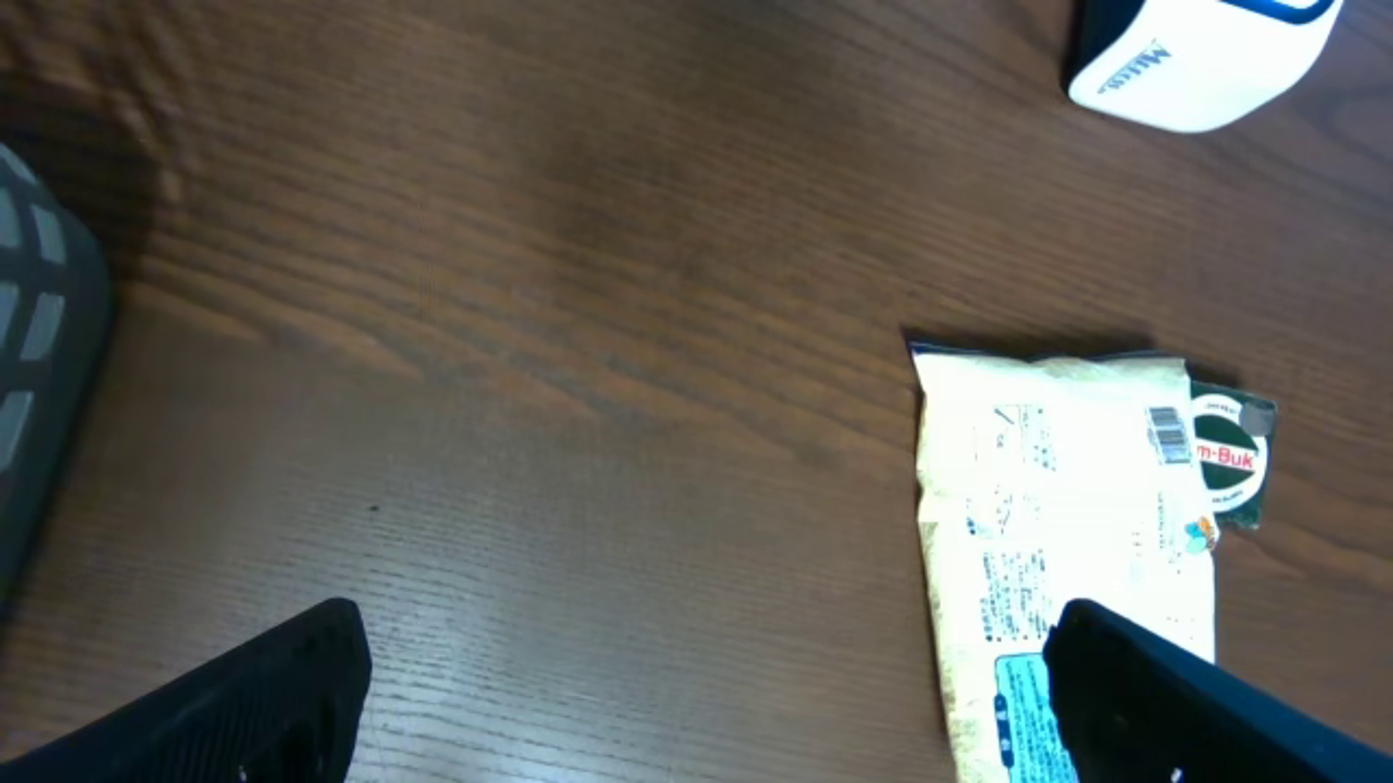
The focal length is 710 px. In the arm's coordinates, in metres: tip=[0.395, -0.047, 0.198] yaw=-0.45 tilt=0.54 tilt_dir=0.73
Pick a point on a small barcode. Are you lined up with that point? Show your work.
Small barcode: at (1167, 427)
Going straight down, the gripper lands at: (589, 491)
Offset right in the image ≈ 0.237 m
Offset up in the image ≈ 0.028 m
Image right, in the arm's axes = (cos(yaw), sin(yaw)) = (cos(-0.45), sin(-0.45)) = (0.900, -0.435)
Image up, in the arm's axes = (-sin(yaw), cos(yaw)) = (0.435, 0.900)
Move = offset right × image right + offset up × image up = 0.237 × (0.900, -0.435) + 0.028 × (0.435, 0.900) = (0.225, -0.078) m
Target = tip + move = (0.395, -0.047) + (0.225, -0.078) = (0.620, -0.125) m
Distance to move = √(0.225² + (-0.078)²) = 0.238 m
Lined up (within 0.02 m)? 0.238 ≥ 0.02, so no
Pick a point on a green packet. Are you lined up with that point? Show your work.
Green packet: at (1235, 416)
Going straight down, the gripper lands at: (589, 491)
Offset right in the image ≈ 0.297 m
Offset up in the image ≈ 0.034 m
Image right, in the arm's axes = (cos(yaw), sin(yaw)) = (cos(-0.45), sin(-0.45)) = (0.900, -0.435)
Image up, in the arm's axes = (-sin(yaw), cos(yaw)) = (0.435, 0.900)
Move = offset right × image right + offset up × image up = 0.297 × (0.900, -0.435) + 0.034 × (0.435, 0.900) = (0.282, -0.099) m
Target = tip + move = (0.395, -0.047) + (0.282, -0.099) = (0.677, -0.146) m
Distance to move = √(0.282² + (-0.099)²) = 0.299 m
Lined up (within 0.02 m)? 0.299 ≥ 0.02, so no
